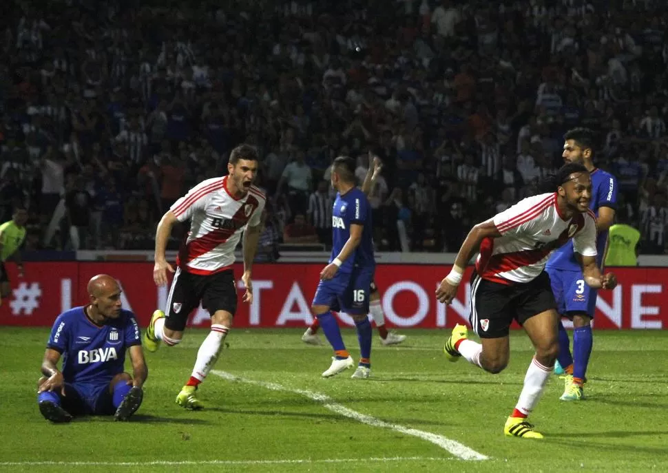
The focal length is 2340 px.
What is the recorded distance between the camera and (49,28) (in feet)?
165

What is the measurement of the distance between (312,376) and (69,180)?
18667mm

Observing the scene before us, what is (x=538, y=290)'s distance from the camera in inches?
667

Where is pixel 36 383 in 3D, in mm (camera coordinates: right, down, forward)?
(-2976, 1465, 23328)

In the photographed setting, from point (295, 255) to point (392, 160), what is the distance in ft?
17.9

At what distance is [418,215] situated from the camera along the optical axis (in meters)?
45.0

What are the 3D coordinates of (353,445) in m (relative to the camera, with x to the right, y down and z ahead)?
(0.13, 1.43, 16.02)

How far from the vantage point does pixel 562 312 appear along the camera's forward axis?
72.5 feet

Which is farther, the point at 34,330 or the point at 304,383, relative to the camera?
the point at 34,330

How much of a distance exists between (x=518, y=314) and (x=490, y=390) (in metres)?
5.52

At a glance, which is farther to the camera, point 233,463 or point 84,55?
point 84,55

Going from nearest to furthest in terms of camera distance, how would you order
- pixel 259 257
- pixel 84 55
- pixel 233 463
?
pixel 233 463, pixel 259 257, pixel 84 55

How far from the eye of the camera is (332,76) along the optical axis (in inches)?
1983

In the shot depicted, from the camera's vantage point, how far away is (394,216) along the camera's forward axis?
44.6 meters

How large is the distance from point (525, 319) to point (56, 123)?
98.8 ft

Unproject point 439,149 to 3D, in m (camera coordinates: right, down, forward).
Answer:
(2.14, -1.78, 47.66)

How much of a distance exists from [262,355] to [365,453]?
1466 centimetres

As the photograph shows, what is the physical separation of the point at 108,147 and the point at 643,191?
10661mm

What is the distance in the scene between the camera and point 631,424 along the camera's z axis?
18391 millimetres

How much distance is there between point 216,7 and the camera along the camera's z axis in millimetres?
53750

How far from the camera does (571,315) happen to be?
2192cm

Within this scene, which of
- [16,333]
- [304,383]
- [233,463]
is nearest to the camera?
[233,463]

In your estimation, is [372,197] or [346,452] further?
[372,197]
